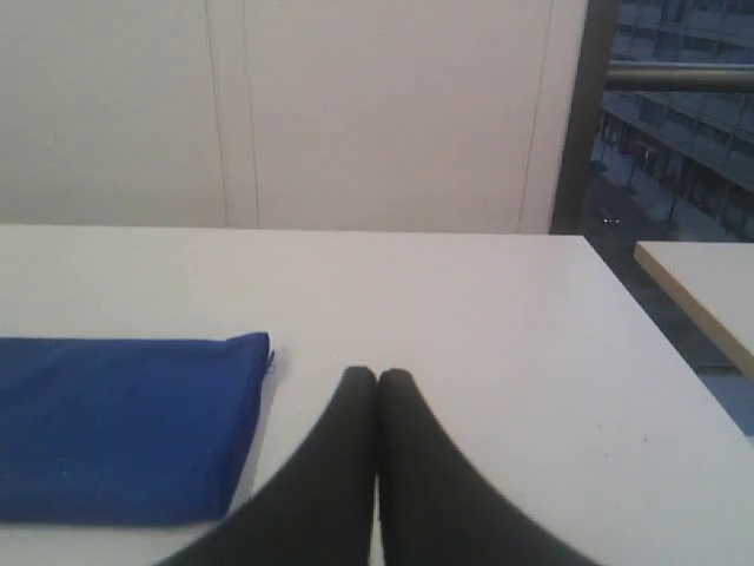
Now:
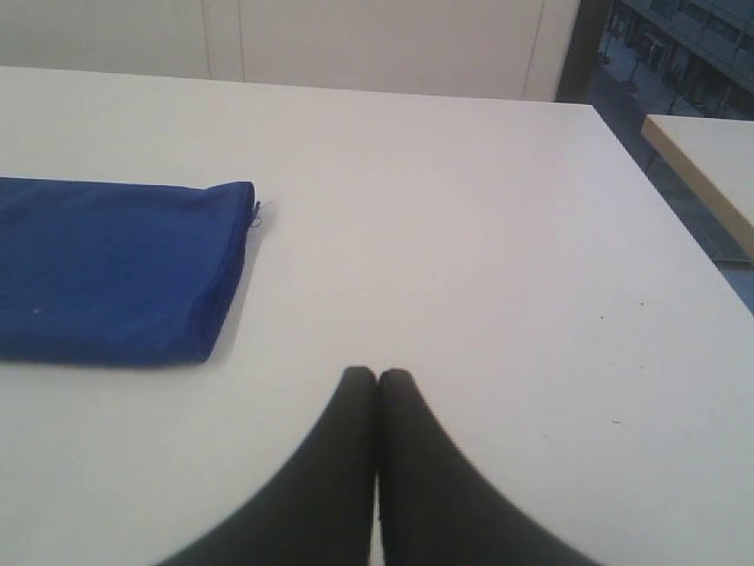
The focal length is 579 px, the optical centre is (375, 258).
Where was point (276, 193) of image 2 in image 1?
[288, 340]
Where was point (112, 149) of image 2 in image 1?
[138, 301]
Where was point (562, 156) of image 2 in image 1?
[558, 287]
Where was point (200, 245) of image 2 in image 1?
[219, 398]
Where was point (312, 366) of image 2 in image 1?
hidden
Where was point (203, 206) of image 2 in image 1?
[221, 358]
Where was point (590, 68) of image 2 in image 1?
[580, 195]
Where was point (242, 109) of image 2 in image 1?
[257, 254]
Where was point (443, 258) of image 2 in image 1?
[449, 398]
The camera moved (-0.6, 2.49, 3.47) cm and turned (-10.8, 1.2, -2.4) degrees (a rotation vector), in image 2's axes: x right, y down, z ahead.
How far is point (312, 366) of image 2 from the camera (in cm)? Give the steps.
Match in image 1: hidden, so can't triangulate
Estimated depth ≈ 34.3 cm
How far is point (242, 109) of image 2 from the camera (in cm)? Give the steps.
Match in image 1: (257, 254)
Lens distortion: small
Corrected for the turn = (257, 254) rotated by (10.8, -1.2, 2.4) degrees = (244, 138)
Disparity in y = 138 − 109 = 29 px
Pixels from centre = 138 − 258 = -120 px
Depth = (focal length × move down − pixels from centre × move ahead) ÷ disparity = (579 × 2.49 − (-120) × 3.47) ÷ 29 = (1441.71 − (-416.4)) ÷ 29 = 1858.11 ÷ 29 = 64.1 cm
